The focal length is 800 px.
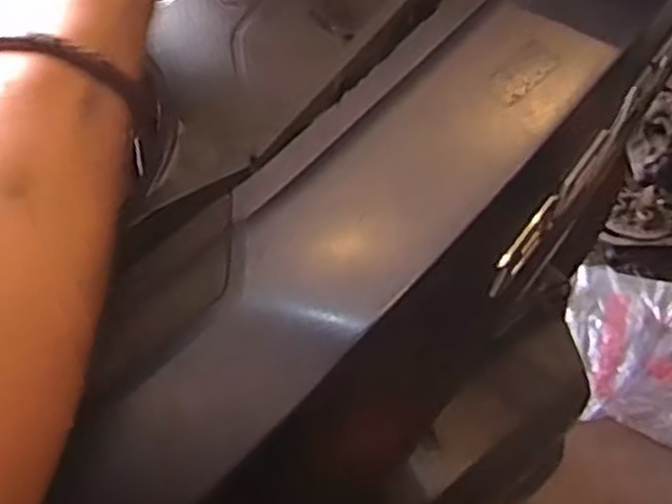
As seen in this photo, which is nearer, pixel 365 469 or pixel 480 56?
pixel 480 56

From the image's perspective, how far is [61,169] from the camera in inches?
9.64

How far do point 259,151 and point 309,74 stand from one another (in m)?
0.040

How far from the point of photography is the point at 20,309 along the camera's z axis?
22.8 centimetres

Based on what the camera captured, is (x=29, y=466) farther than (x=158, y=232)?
No

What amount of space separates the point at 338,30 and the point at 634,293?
0.938 m

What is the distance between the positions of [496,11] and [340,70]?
74mm

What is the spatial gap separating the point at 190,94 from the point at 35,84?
84mm

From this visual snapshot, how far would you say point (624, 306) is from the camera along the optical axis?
1138 mm

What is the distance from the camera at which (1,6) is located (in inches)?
11.24

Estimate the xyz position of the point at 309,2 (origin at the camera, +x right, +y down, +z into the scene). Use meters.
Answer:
(-0.012, -0.107, 0.331)

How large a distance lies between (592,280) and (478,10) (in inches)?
35.71

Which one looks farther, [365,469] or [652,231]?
[652,231]

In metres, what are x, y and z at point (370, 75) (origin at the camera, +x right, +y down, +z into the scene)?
(0.014, -0.071, 0.312)

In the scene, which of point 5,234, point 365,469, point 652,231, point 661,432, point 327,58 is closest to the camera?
point 5,234

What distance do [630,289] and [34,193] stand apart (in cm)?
104.8

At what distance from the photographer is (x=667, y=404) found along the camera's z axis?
3.394ft

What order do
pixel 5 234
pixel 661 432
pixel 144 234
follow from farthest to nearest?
pixel 661 432 → pixel 144 234 → pixel 5 234

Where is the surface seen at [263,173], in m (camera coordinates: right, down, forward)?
(-0.028, -0.030, 0.298)

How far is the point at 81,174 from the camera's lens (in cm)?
24.9

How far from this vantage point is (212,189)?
11.51 inches

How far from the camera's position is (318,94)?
31.0cm

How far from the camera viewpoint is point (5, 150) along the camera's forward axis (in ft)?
0.772
